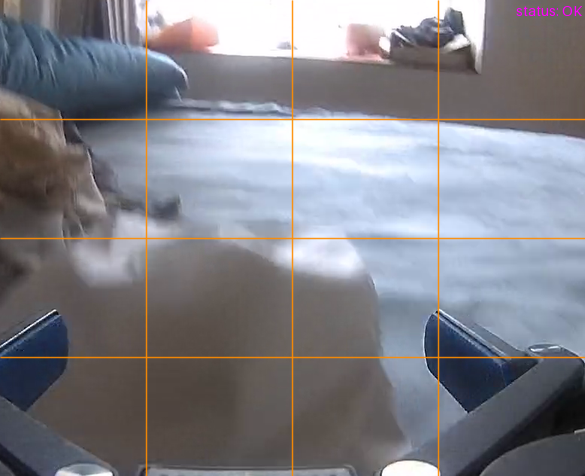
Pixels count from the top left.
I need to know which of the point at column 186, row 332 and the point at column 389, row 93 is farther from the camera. Looks like the point at column 389, row 93.
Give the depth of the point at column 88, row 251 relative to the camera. 23.8 centimeters, roughly.
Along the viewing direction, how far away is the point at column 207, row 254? 23.1 centimeters, roughly.
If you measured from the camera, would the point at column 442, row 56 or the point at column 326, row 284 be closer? The point at column 326, row 284 is nearer the lens.
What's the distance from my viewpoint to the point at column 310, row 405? Approximately 23.7 centimeters.
